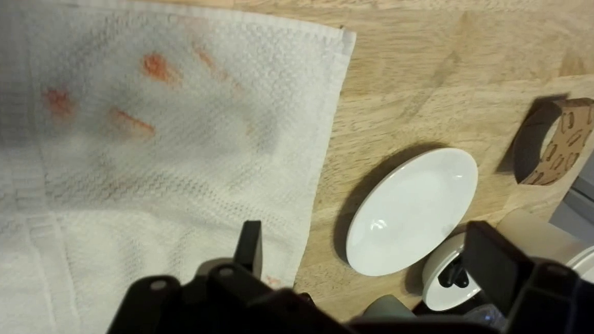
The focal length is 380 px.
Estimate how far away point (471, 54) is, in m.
0.331
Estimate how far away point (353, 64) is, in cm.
28.2
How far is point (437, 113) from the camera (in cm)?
35.6
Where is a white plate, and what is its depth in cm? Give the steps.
Pixel: (413, 208)
Edge pixels: (354, 268), (468, 154)
Apparent size = sqrt((468 - 354)^2 + (268 - 154)^2) = 161 px
Physical size: about 16.8 cm
Distance = focal length * physical size / apparent size = 380 * 16.8 / 161 = 39.7 cm
